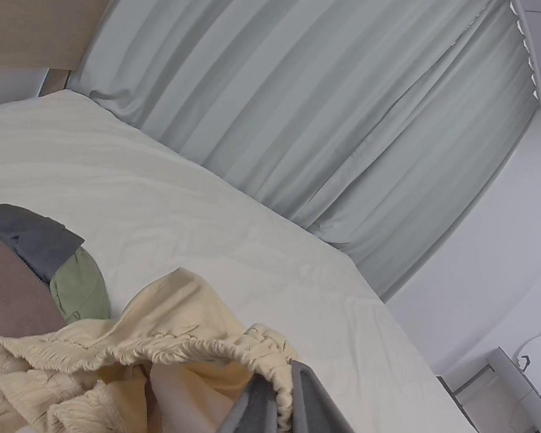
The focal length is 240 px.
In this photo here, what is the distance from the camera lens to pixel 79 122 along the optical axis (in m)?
0.623

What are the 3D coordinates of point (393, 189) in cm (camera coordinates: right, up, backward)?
(83.4, 19.5, -149.1)

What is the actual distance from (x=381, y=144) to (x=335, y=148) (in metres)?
0.277

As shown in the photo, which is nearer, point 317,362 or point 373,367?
point 317,362

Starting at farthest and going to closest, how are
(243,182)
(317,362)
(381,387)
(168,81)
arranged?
(243,182), (168,81), (381,387), (317,362)

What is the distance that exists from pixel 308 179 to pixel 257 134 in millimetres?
399

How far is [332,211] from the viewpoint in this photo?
4.951 ft

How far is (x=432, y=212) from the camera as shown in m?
1.660

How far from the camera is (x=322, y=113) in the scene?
116.8cm

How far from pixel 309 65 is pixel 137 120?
2.753 feet

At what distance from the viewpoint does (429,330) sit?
63.79 inches

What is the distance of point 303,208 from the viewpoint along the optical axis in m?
1.413

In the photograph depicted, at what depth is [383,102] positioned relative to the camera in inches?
47.27

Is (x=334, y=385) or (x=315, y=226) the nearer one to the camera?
(x=334, y=385)

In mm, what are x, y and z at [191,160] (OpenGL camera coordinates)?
(-390, 281, -1130)

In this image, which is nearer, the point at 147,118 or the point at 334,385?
the point at 334,385

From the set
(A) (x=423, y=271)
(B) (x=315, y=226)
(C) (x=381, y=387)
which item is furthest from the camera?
(A) (x=423, y=271)

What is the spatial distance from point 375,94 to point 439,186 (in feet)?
2.998

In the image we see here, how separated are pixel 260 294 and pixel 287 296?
0.358ft

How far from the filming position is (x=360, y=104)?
1188 mm

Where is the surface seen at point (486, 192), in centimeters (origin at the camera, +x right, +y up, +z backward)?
(198.5, 27.3, -169.3)

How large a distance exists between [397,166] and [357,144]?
348mm

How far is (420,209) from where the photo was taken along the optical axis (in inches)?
63.79
